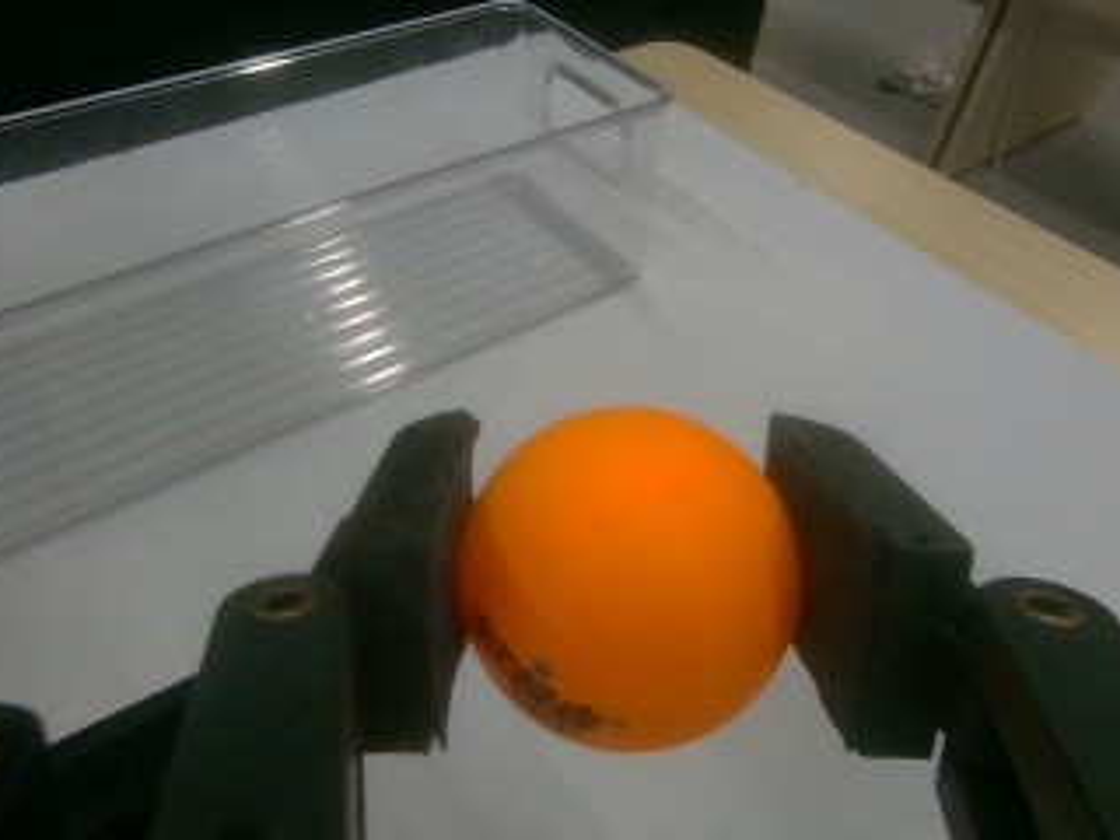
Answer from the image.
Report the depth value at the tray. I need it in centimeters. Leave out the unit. 25.6
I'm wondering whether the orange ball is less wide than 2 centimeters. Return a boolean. False
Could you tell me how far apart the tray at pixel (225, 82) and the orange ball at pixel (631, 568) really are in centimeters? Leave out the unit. 25.1
